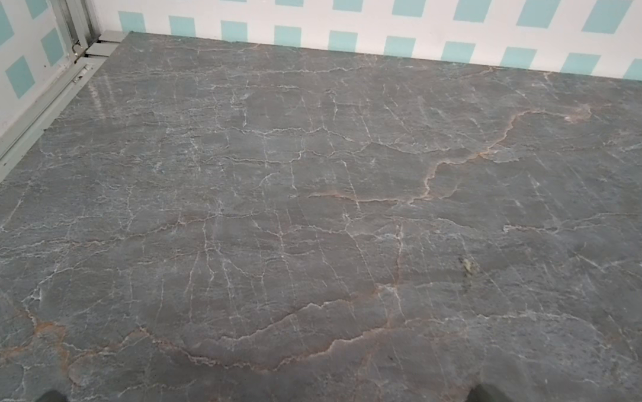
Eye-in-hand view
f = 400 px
camera to the point at x=459, y=345 distance pls
Give it in cm. Digits only.

21.3

Distance from the point at x=109, y=184 to the point at x=542, y=58? Give it in cm. Digits only.

43.2

camera to the point at x=360, y=13 distance pls
Give it in cm. Digits only.

41.1

distance from camera to the point at x=542, y=58? Give it in cm. Digits only.

44.1

I need to know if the point at x=214, y=198 is closer than 50 cm to the camera. (Y/N)

Y

